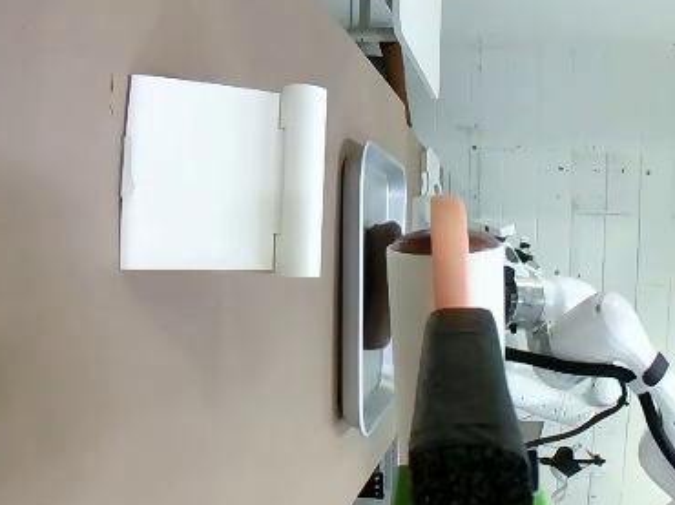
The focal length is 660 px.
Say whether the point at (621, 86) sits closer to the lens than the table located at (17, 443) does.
no

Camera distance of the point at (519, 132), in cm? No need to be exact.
371 centimeters

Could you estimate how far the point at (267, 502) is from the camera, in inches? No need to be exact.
21 inches

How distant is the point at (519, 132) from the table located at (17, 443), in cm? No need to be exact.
373 centimeters

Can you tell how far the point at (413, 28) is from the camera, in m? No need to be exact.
1.24 meters

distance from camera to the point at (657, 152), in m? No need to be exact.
3.49 meters

